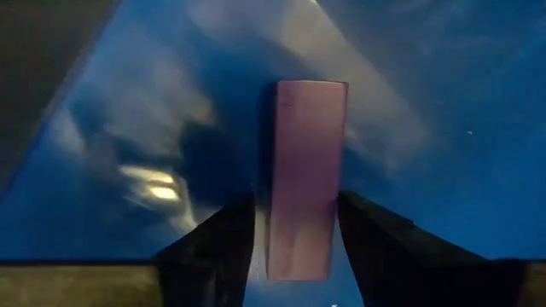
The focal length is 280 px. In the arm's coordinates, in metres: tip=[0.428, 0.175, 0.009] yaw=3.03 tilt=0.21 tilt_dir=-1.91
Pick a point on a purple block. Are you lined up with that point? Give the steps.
Purple block: at (308, 153)
Where the gripper would land: (300, 204)
Error right in the image ≈ 0.001 m
Error up in the image ≈ 0.021 m
Image right, in the arm's axes = (cos(yaw), sin(yaw)) = (cos(3.03), sin(3.03)) = (-0.994, 0.111)
Image up, in the arm's axes = (-sin(yaw), cos(yaw)) = (-0.111, -0.994)
Move = error right × image right + error up × image up = 0.001 × (-0.994, 0.111) + 0.021 × (-0.111, -0.994) = (-0.003, -0.021) m
Goal = tip + move = (0.428, 0.175) + (-0.003, -0.021) = (0.425, 0.154) m
Length of the move = √((-0.003)² + (-0.021)²) = 0.021 m
Lined up (within 0.02 m)? 0.021 ≥ 0.02, so no
